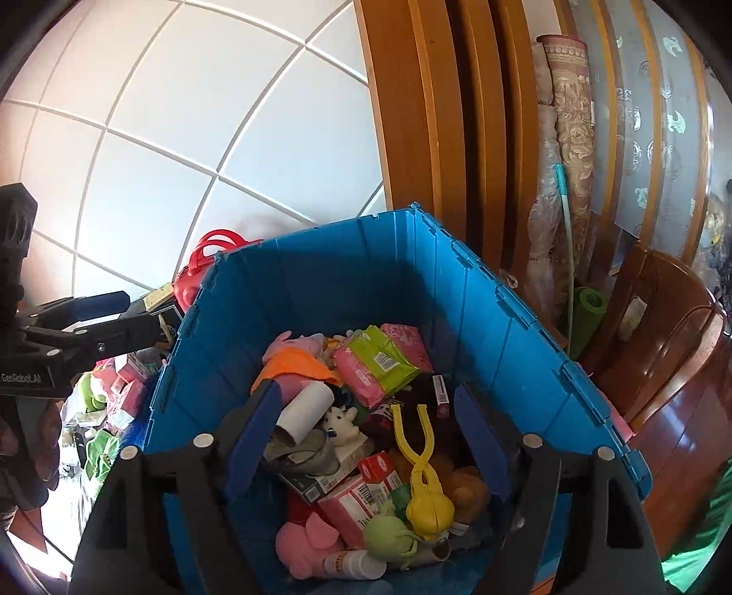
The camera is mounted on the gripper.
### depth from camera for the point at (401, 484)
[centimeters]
32.9 centimeters

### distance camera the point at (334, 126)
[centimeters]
63.2 centimeters

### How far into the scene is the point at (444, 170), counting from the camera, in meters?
0.627 meters

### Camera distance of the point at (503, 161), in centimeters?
64.5 centimeters

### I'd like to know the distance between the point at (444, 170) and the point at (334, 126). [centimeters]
31.2 centimeters

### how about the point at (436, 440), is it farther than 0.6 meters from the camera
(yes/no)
no

